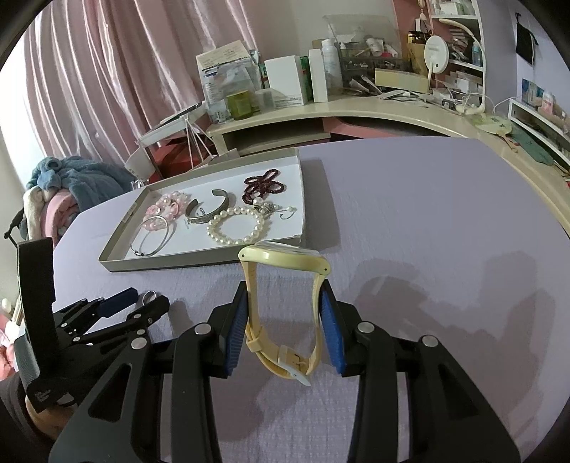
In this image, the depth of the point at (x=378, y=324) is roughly 14.7 centimeters.
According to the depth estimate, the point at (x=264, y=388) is 12.9 centimeters from the camera.
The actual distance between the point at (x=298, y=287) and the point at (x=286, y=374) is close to 8.2 centimeters.
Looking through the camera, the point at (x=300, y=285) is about 18.8 centimeters away.
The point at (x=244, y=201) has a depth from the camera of 29.1 centimeters.
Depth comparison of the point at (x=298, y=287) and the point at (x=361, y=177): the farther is the point at (x=361, y=177).
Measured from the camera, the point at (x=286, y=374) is 11.7 centimeters away.
